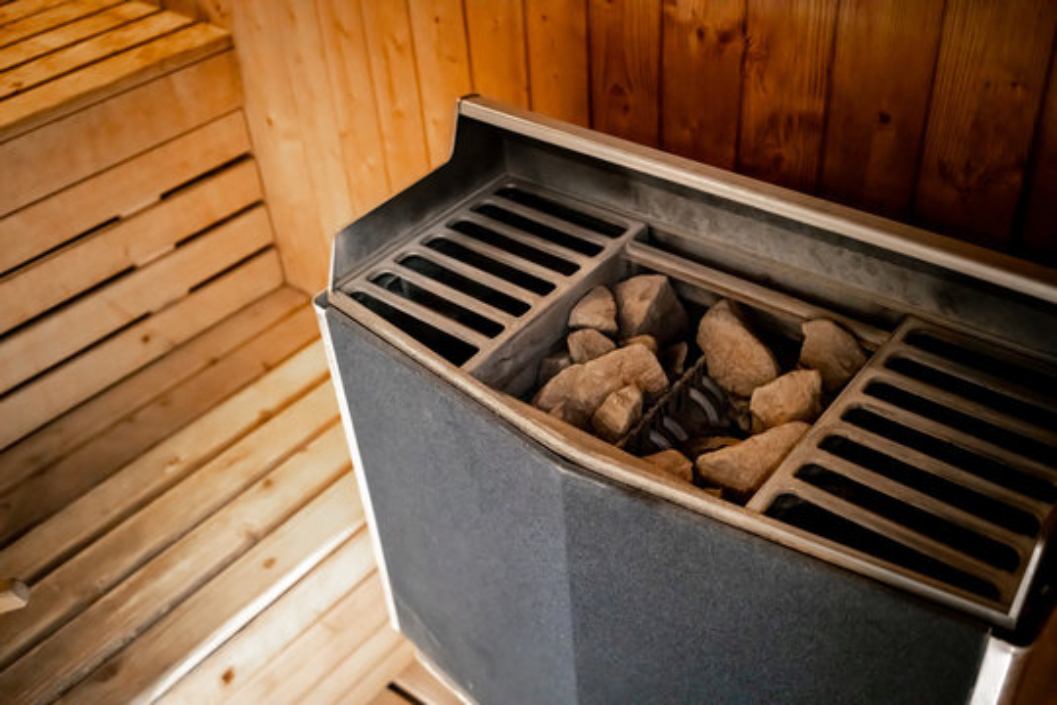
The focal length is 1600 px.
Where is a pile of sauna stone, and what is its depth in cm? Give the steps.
Location: (658, 353)
Opposite edges: (552, 353), (827, 400)
Size in the image = sqrt((827 - 552)**2 + (400 - 353)**2) = 279 px
Actual size ~ 19.4 cm
Distance = focal length * actual size / size in the image = 1600 * 19.4 / 279 = 111.3 cm
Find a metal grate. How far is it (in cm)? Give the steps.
Location: (492, 269)
Opposite edges: (374, 312), (625, 218)
Size in the image = sqrt((625 - 374)**2 + (312 - 218)**2) = 268 px
Actual size ~ 20.4 cm
Distance = focal length * actual size / size in the image = 1600 * 20.4 / 268 = 121.8 cm
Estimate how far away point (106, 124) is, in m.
1.600
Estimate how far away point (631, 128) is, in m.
1.310
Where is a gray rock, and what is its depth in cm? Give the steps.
Location: (750, 459)
Opposite edges: (705, 480), (809, 427)
Size in the image = sqrt((809 - 705)**2 + (480 - 427)**2) = 117 px
Actual size ~ 7.6 cm
Distance = focal length * actual size / size in the image = 1600 * 7.6 / 117 = 103.9 cm
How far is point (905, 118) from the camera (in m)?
1.130
